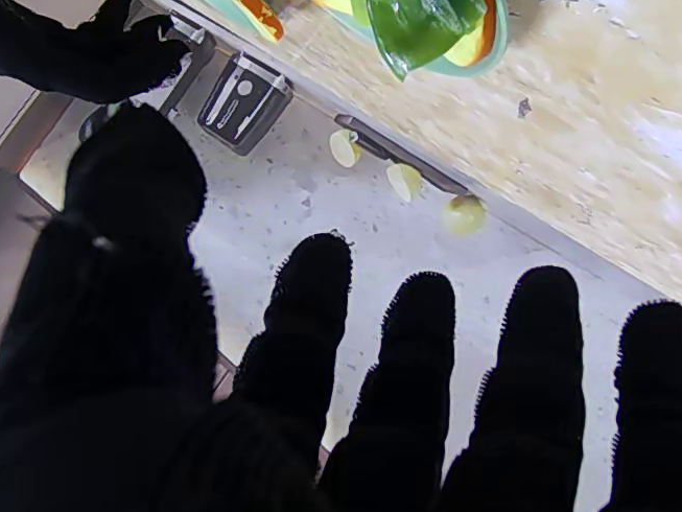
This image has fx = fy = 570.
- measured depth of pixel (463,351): 596 millimetres.
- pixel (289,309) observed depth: 133 millimetres.
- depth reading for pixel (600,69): 245 millimetres.
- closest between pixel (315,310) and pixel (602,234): Pixel (315,310).
